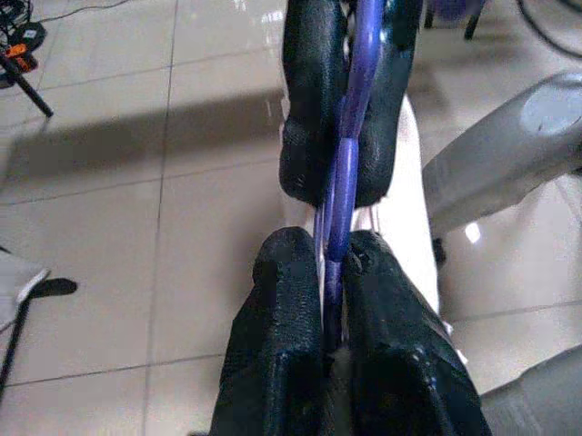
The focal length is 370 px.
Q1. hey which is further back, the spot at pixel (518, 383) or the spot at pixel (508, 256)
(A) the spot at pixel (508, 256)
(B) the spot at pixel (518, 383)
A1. A

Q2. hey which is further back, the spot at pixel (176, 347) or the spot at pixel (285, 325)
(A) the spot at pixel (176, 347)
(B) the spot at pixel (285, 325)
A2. A

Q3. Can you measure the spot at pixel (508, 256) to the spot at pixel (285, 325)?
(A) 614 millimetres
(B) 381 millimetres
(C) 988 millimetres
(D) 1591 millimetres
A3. C

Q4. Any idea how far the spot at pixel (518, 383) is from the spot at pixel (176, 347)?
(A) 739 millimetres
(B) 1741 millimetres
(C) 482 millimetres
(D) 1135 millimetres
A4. A

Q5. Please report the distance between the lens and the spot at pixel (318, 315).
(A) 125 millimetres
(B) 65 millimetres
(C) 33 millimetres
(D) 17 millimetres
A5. B

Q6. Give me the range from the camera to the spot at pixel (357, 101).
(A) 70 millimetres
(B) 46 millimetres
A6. A

